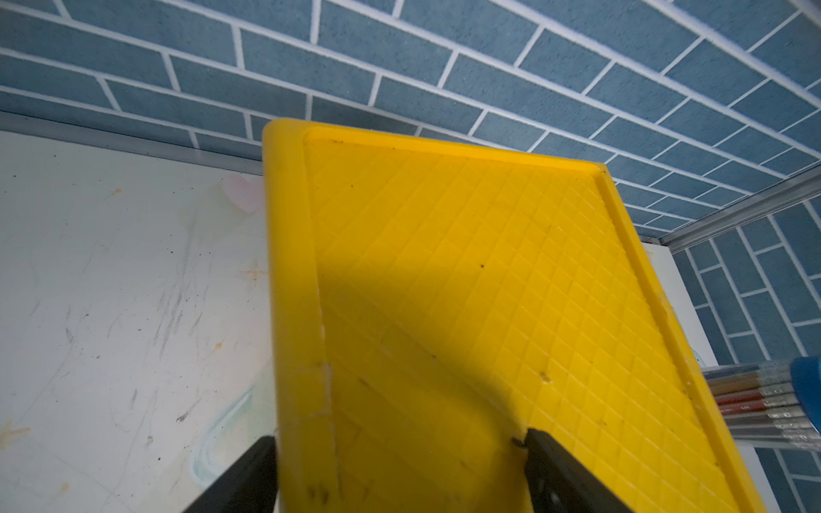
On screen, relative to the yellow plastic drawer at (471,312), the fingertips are lower.
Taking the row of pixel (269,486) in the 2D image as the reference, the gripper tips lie above it.
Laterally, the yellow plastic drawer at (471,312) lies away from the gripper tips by 2.6 centimeters right.
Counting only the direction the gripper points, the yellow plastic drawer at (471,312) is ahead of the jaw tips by 2.6 centimeters.
